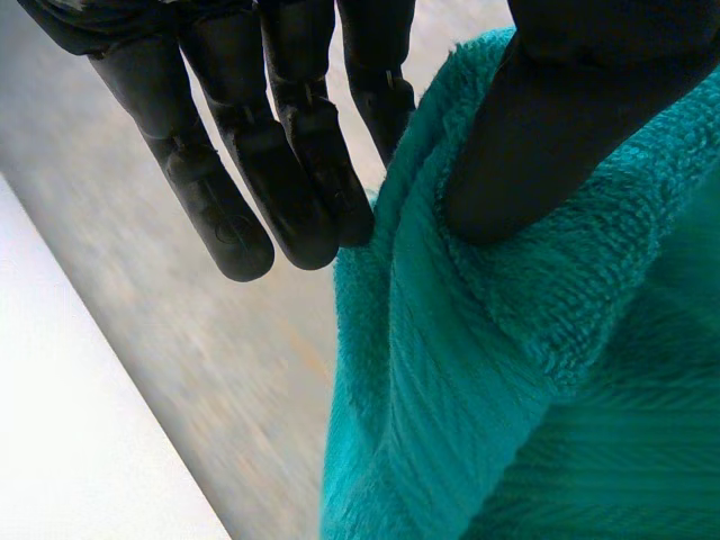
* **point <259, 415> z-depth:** 0.593 metres.
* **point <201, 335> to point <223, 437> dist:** 0.149 metres.
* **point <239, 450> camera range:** 0.595 metres.
